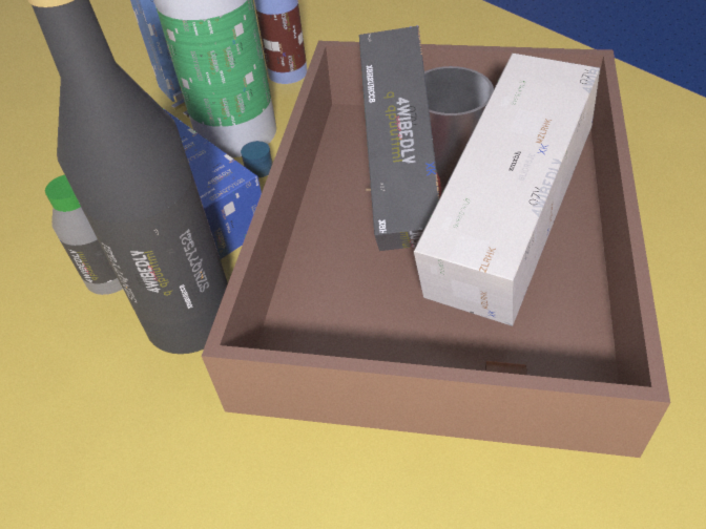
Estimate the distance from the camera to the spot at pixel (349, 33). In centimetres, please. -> Somewhere near 86.4 cm.
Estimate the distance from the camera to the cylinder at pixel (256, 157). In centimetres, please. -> Somewhere near 66.9 cm.
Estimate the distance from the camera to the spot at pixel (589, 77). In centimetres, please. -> Somewhere near 51.8 cm.
